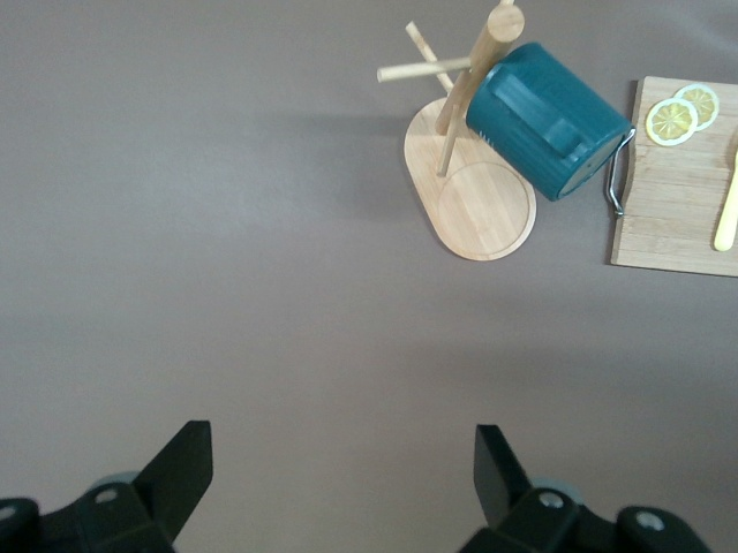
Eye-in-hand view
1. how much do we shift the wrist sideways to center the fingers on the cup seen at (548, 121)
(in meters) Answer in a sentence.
For the fingers to line up with the cup seen at (548, 121), the hand should shift 0.132m to the right.
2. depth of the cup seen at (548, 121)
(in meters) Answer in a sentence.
The distance between the camera and the cup seen at (548, 121) comes out to 0.307m.
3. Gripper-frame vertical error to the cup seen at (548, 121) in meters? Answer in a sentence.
According to the wrist camera, the cup seen at (548, 121) sits relative to the claw's center line at 0.160m up.
